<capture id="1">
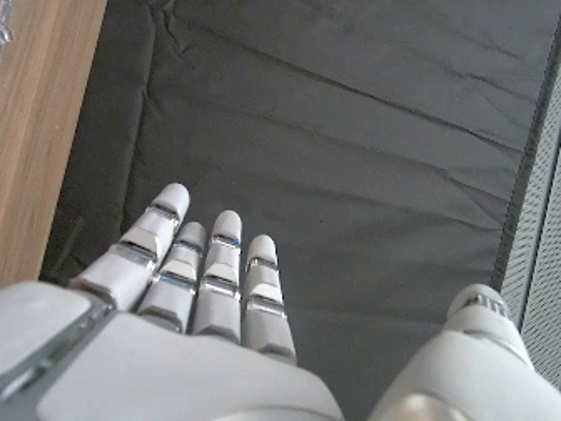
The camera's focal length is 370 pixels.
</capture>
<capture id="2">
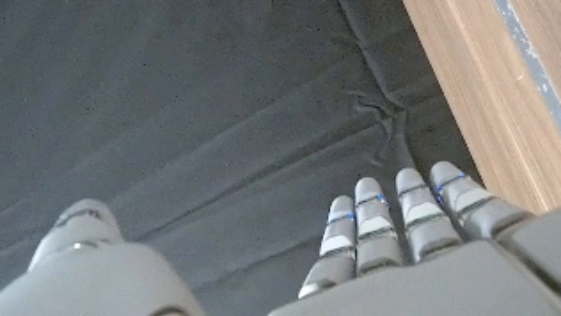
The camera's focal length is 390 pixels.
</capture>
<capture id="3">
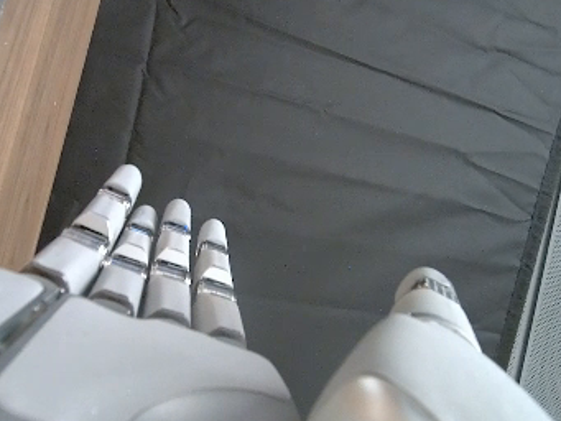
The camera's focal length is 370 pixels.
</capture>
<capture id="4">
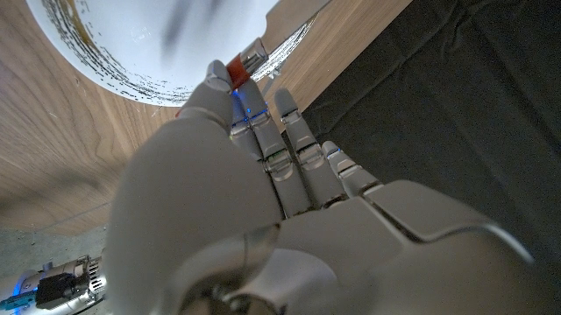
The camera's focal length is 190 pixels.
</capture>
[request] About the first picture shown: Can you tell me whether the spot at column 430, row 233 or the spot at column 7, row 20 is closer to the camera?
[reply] spot at column 7, row 20
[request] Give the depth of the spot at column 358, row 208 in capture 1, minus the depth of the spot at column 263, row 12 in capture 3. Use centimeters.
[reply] 11.9
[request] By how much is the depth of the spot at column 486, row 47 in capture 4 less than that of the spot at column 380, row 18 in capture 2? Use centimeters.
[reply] 24.8
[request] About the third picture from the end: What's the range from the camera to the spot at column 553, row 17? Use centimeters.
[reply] 21.6
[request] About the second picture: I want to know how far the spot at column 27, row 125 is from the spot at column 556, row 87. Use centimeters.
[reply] 81.2
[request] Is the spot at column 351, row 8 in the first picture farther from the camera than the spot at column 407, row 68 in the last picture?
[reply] Yes.
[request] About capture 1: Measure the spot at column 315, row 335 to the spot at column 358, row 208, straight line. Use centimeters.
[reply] 23.0
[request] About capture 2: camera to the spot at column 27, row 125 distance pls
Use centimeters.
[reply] 75.8
